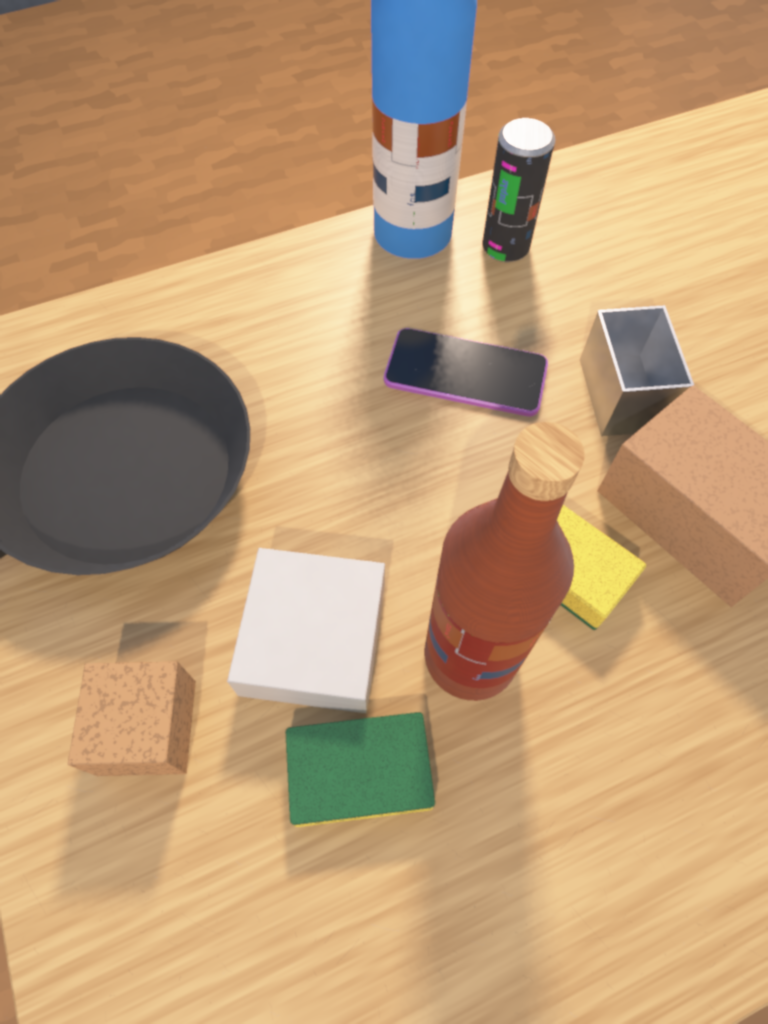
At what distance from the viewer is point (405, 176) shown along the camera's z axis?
2.256 feet

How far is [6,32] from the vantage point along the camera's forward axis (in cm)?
253.1

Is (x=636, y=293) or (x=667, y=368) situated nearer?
(x=667, y=368)

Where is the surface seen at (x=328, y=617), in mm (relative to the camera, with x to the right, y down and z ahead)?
(-42, 80, 539)

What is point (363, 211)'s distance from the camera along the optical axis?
81.0cm

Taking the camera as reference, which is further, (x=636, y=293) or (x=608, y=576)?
(x=636, y=293)

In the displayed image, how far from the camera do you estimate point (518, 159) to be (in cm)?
66.1

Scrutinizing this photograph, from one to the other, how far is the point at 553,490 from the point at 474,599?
103 millimetres

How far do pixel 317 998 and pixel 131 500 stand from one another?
0.409m

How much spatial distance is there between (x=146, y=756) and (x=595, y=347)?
51.2cm

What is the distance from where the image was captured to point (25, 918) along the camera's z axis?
48.6cm

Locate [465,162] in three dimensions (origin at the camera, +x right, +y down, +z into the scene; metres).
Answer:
(0.253, -1.084, 2.214)

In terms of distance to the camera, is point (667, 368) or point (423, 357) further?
point (423, 357)

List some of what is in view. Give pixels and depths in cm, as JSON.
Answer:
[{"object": "box", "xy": [133, 719], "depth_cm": 49.1}, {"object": "bottle", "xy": [504, 569], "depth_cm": 36.7}]

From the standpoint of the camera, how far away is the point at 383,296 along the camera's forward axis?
29.54 inches

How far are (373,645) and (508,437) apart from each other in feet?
0.824

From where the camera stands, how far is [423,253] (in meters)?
0.771

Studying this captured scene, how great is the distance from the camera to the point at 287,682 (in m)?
0.516
